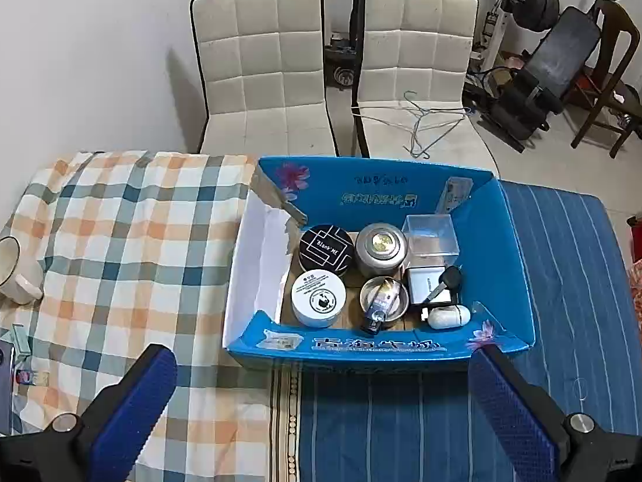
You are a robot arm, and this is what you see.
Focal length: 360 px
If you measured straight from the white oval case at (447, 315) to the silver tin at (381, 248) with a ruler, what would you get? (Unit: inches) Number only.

4.9

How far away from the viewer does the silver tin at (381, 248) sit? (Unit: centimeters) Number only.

47.1

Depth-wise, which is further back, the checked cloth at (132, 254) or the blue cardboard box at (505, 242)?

checked cloth

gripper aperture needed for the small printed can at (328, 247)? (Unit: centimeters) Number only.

7.6

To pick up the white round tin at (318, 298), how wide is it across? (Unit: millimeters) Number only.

70

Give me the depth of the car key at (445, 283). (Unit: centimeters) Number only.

45.9

